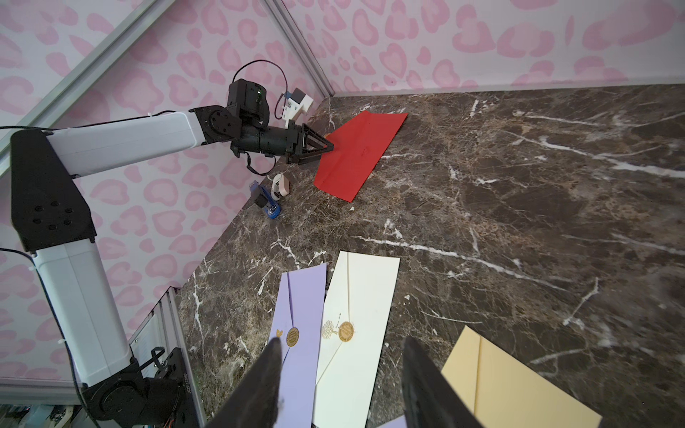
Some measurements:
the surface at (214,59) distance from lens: 59.4 centimeters
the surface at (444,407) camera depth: 6.2 centimeters
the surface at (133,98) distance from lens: 52.8 centimeters
